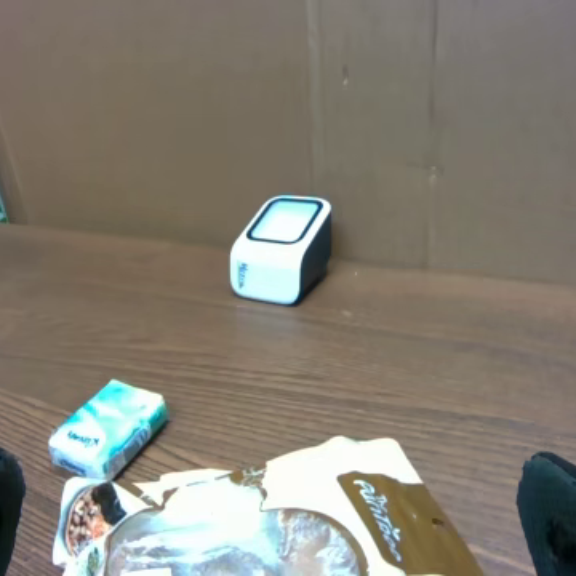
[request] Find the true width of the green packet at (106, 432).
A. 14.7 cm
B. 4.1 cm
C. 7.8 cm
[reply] C
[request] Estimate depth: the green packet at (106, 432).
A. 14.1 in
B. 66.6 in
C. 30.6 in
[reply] A
